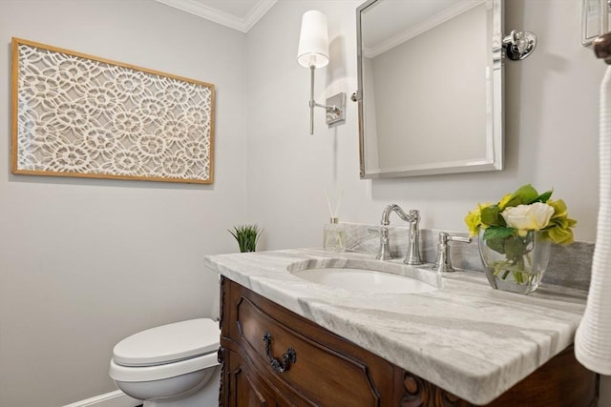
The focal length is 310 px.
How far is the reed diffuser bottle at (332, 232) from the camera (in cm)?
118.7
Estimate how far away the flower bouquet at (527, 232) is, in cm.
59.3
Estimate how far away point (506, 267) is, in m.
0.594
